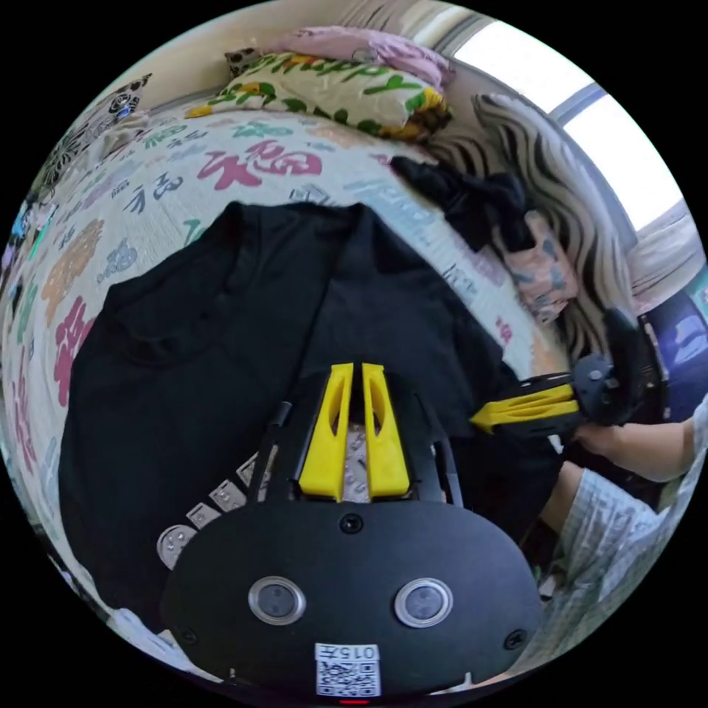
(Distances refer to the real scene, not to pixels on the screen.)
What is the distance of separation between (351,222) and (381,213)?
0.322ft

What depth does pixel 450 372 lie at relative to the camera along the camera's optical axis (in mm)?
261

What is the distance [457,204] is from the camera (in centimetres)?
38.3

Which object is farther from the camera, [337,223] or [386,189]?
[386,189]

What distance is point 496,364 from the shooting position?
278mm

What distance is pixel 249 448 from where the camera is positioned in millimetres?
175

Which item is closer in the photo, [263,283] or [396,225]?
[263,283]

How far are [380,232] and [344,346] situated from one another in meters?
0.189

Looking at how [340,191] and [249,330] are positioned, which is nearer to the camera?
[249,330]

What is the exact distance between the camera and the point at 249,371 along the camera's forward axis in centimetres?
18.8

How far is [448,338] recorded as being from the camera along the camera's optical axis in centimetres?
27.6

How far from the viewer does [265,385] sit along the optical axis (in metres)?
0.190

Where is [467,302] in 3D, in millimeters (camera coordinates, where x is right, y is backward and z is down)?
(201, -338, -107)

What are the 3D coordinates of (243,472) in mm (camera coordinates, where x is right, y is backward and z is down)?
(-112, -169, 109)

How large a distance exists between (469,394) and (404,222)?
32.6 centimetres

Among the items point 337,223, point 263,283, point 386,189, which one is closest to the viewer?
point 263,283

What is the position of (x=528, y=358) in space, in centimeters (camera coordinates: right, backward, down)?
(39.5, -38.3, -0.6)

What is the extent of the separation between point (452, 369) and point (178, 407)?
1.067ft

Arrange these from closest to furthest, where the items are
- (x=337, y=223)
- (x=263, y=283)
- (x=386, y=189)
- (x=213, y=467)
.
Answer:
(x=213, y=467) → (x=263, y=283) → (x=337, y=223) → (x=386, y=189)

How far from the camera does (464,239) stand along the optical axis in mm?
400

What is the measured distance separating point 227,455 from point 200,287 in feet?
0.589

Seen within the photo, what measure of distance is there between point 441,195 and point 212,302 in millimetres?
533

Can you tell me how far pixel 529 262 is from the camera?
0.414 m
